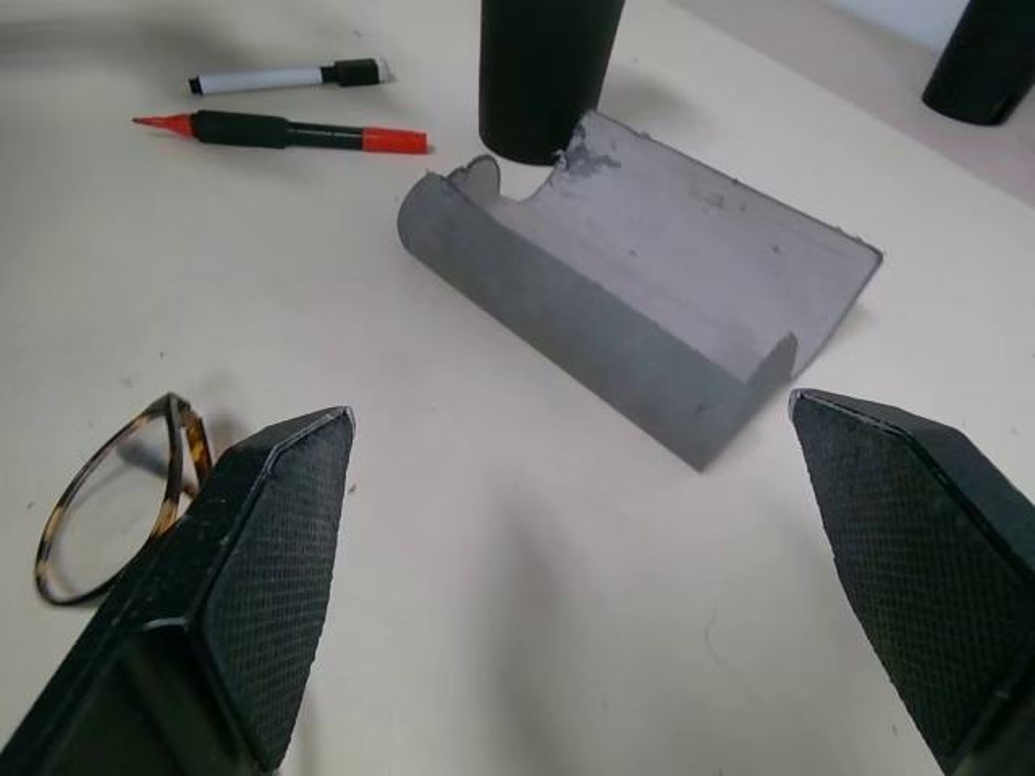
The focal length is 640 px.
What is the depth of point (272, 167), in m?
0.301
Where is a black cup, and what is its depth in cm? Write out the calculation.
Location: (544, 47)
Edge pixels: (480, 79), (603, 83)
Apparent size = √((603 - 480)² + (83 - 79)²) = 123 px
Physical size ≈ 6.0 cm
Distance from the camera = focal length × physical size / apparent size = 640 × 6.0 / 123 = 31.2 cm
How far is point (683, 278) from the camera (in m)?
0.275
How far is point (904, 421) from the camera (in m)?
0.078
